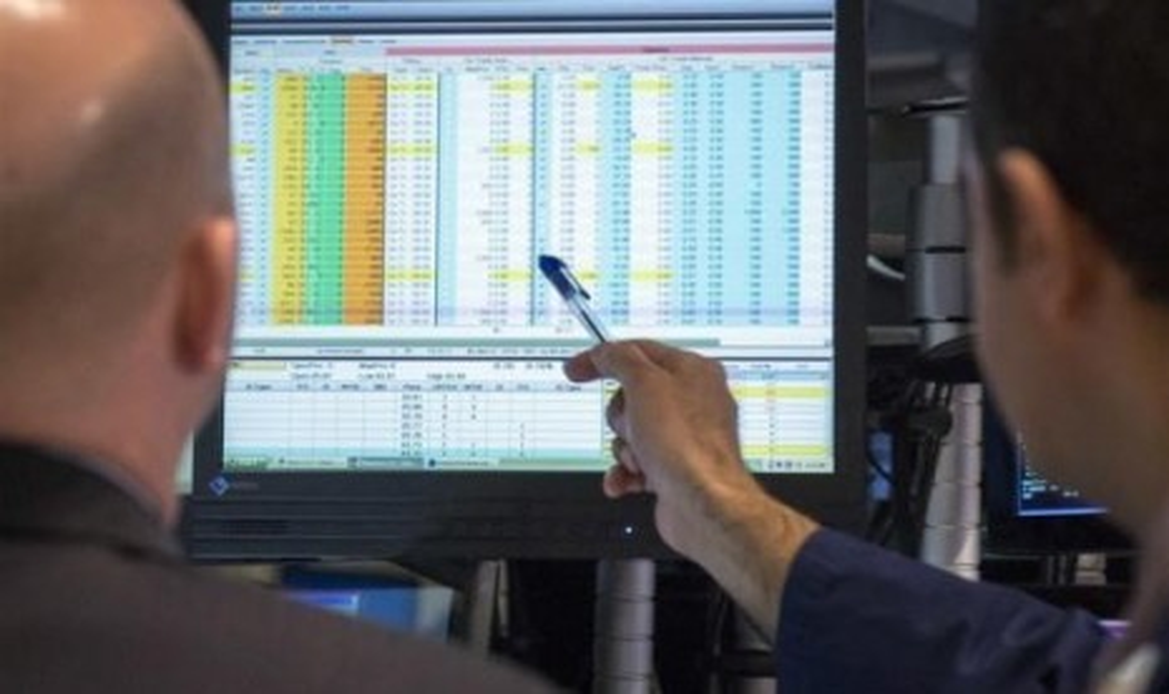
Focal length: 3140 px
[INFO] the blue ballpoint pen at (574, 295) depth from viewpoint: 2.14m
